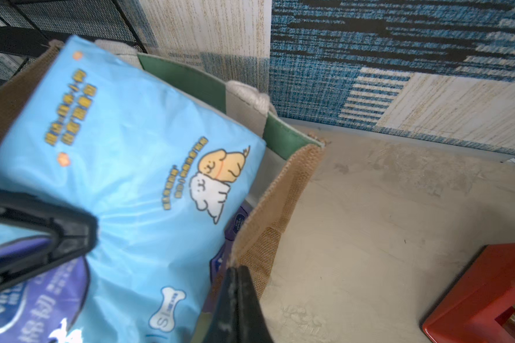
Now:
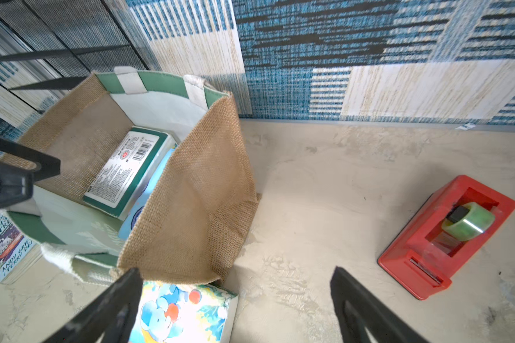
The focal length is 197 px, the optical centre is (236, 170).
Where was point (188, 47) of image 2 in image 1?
[195, 11]
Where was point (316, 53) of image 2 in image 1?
[373, 48]
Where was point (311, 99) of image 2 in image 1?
[347, 103]
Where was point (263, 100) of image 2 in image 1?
[285, 95]
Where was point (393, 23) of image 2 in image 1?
[499, 24]
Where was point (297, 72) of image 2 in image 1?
[340, 69]
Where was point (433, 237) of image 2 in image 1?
[504, 319]
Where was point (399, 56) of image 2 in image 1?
[483, 69]
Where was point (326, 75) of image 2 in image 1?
[376, 78]
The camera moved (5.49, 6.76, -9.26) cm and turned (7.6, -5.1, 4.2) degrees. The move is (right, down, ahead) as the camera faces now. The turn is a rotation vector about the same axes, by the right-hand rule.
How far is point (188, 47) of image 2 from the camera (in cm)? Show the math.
Match in image 1: (195, 11)
Lens distortion: small, but non-square pixels can throw off triangulation
Depth by eye ≈ 42.6 cm
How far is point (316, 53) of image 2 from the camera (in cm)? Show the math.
Match in image 1: (373, 48)
Lens distortion: small, but non-square pixels can throw off triangulation
Depth by eye ≈ 36.6 cm
